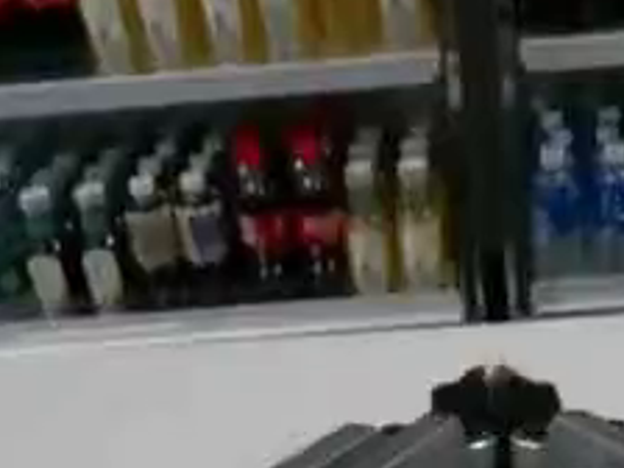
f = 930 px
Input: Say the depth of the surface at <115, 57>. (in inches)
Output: 46.9
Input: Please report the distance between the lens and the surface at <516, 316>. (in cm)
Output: 115.1
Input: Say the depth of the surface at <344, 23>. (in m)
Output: 1.139
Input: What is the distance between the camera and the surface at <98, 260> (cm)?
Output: 129.3
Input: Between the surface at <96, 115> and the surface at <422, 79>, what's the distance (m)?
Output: 0.576
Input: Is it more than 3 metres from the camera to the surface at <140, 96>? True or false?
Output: false
